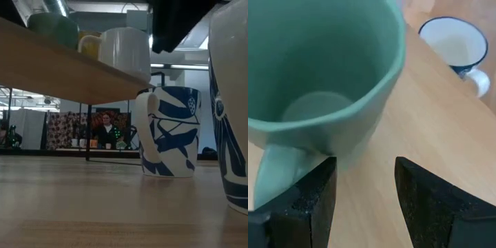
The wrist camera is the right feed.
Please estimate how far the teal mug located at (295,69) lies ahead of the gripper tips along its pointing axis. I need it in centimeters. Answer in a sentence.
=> Looking down the gripper's axis, the fingertips are behind the teal mug located at (295,69) by 6.2 cm.
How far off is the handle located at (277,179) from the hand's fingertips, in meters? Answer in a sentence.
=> From the fingertips, the distance to the handle located at (277,179) comes to 0.045 m.
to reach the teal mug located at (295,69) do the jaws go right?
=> no
